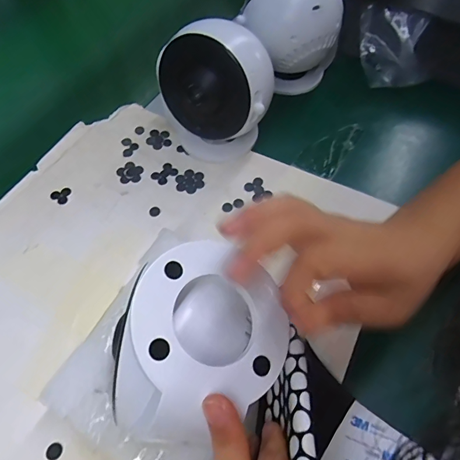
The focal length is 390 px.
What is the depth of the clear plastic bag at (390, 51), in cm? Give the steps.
Endpoints: (391, 8), (391, 87)
Actual span ≈ 9.3 cm
Apparent span = 87 - 8 = 79 px
Distance from the camera = focal length · actual span / apparent span = 390 · 9.3 / 79 = 45.9 cm
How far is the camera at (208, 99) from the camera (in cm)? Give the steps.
Endpoints: (216, 18), (217, 162)
Actual span ≈ 14.2 cm
Apparent span = √((217 - 216)² + (162 - 18)²) = 144 px
Distance from the camera = focal length · actual span / apparent span = 390 · 14.2 / 144 = 38.5 cm
